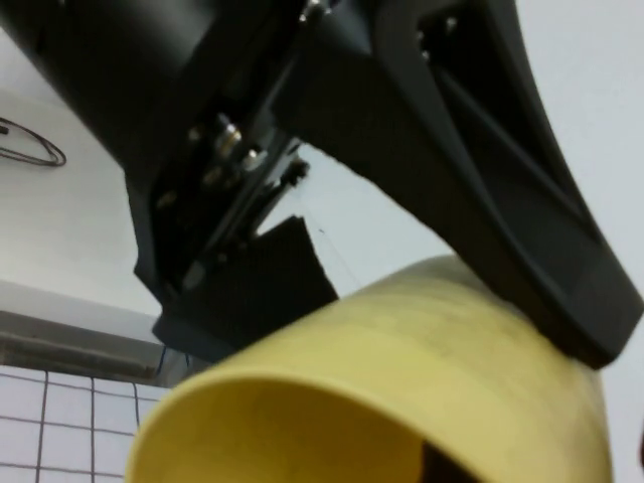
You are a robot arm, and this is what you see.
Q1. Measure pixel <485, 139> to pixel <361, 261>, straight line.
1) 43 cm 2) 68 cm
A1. 2) 68 cm

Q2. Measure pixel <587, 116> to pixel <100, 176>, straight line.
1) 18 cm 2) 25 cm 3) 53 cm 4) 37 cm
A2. 3) 53 cm

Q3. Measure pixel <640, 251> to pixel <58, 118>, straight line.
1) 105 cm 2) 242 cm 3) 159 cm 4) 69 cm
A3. 4) 69 cm

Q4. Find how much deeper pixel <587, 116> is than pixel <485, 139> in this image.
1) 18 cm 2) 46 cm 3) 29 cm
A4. 2) 46 cm

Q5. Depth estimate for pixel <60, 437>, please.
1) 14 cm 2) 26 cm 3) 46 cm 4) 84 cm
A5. 3) 46 cm

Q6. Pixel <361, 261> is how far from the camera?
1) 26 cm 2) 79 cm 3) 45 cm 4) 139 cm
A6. 2) 79 cm

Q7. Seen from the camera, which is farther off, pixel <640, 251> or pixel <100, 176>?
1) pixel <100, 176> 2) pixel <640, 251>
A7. 1) pixel <100, 176>

